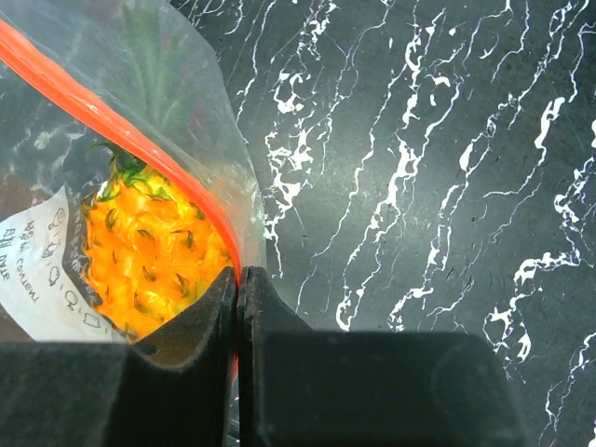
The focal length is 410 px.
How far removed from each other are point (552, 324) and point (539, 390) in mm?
67

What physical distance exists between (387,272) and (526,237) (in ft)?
0.452

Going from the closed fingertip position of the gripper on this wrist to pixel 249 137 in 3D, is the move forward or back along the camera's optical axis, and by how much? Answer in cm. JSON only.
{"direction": "forward", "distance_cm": 25.4}

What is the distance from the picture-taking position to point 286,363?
4.0 cm

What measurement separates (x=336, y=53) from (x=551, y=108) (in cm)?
21.3

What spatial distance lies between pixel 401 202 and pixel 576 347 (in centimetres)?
22.3

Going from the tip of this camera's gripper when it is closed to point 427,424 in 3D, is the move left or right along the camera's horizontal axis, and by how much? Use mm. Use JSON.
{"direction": "right", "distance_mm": 31}

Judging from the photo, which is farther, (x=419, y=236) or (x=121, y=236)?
(x=419, y=236)

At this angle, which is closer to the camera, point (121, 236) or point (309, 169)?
point (121, 236)

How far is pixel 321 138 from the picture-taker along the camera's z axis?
15.88 inches

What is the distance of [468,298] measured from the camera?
41.2 cm

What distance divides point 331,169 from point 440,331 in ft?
0.631

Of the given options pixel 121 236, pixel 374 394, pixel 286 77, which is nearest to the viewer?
pixel 374 394

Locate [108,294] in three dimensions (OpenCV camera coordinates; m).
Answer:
(-0.099, 0.037, 0.203)

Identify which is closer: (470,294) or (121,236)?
(121,236)

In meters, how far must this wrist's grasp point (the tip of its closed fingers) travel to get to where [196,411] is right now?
0.089

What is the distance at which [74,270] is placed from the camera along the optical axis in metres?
0.203

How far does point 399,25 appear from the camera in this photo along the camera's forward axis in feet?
1.319

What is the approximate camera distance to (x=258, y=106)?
0.401 meters

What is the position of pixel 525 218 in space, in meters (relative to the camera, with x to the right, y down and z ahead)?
(0.220, -0.005, 0.411)

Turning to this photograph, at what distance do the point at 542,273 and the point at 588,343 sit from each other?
0.082 metres

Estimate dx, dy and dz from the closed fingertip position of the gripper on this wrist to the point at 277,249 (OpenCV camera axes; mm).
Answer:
(0, 7, 259)

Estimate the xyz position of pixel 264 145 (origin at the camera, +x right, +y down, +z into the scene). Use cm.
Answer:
(-3.5, -7.7, 40.2)

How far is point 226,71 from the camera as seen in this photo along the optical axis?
15.69 inches

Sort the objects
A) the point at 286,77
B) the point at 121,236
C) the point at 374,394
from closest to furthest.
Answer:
the point at 374,394, the point at 121,236, the point at 286,77

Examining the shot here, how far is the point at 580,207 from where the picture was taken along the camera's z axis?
1.352ft

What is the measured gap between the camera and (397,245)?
40.9 centimetres
